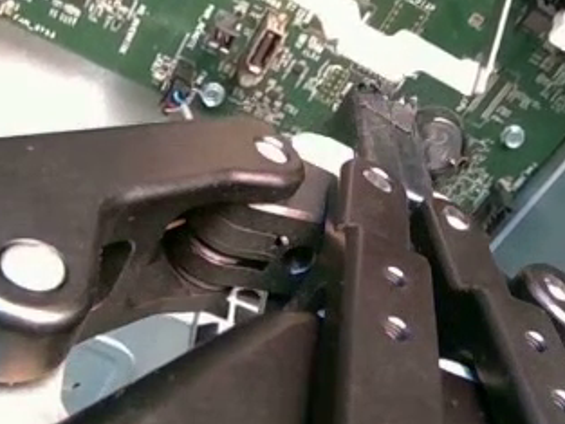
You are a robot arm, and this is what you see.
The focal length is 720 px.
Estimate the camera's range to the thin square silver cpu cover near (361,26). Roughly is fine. ~6in.
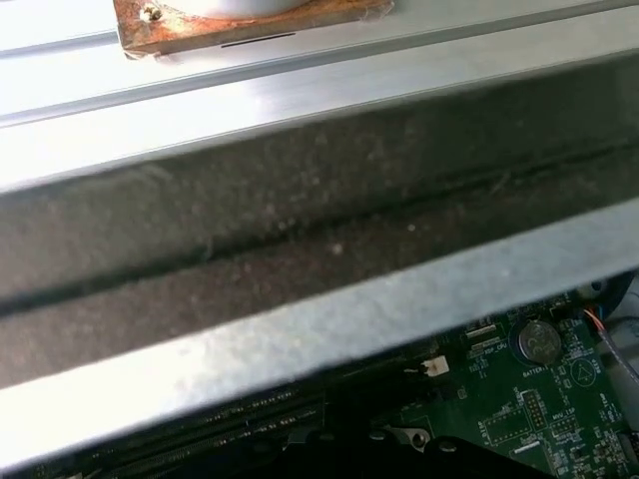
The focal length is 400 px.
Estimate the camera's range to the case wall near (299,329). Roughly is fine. ~1in.
